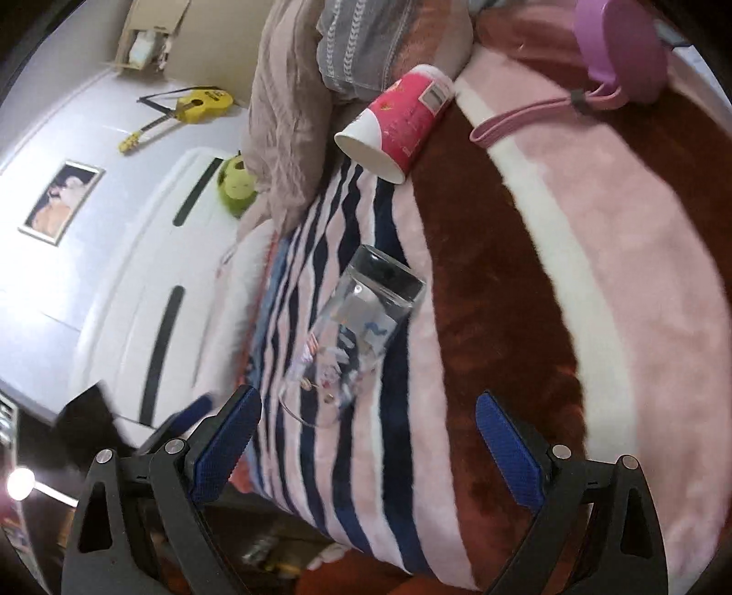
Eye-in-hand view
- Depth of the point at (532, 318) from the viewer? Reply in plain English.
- The z-distance from the camera to the point at (532, 318) is 11 cm.
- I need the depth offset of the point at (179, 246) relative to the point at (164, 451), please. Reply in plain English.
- Measured from the camera, the point at (179, 246) sits behind the point at (164, 451) by 89 cm.
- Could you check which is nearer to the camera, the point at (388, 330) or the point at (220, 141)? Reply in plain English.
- Between the point at (388, 330) and the point at (220, 141), the one closer to the camera is the point at (388, 330).
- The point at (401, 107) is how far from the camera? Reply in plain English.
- The point at (401, 107) has a depth from the camera of 20 cm.
